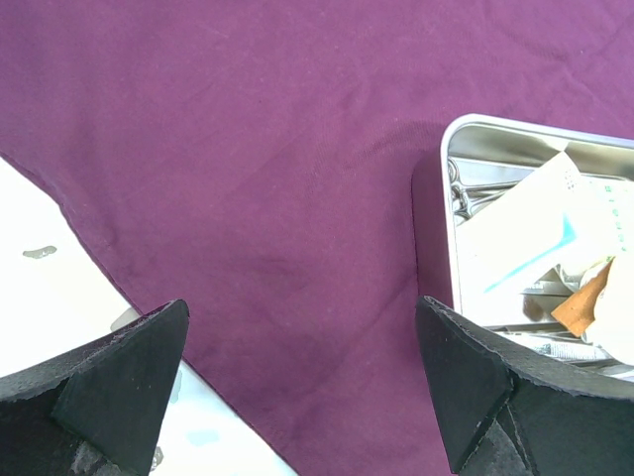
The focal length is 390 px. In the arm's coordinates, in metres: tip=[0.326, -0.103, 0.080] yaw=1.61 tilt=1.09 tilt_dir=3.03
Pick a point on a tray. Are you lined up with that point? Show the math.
Tray: pixel (446, 198)
Where the gripper would land if it went straight down: (273, 312)
Gap right in the picture ~ 0.082 m
Gap up in the picture ~ 0.059 m
Picture right, in the arm's axes = (cos(yaw), sin(yaw)) = (cos(1.61), sin(1.61)) = (-0.039, 0.999)
Picture up, in the arm's axes = (-sin(yaw), cos(yaw)) = (-0.999, -0.039)
Move = gap right * picture right + gap up * picture up = 0.082 * (-0.039, 0.999) + 0.059 * (-0.999, -0.039) = (-0.062, 0.080) m
New position = tip + move = (0.326, -0.103) + (-0.062, 0.080) = (0.264, -0.023) m
Distance to move = sqrt((-0.062)**2 + 0.080**2) = 0.101 m
Lined up (within 0.02 m)? 0.101 >= 0.02, so no
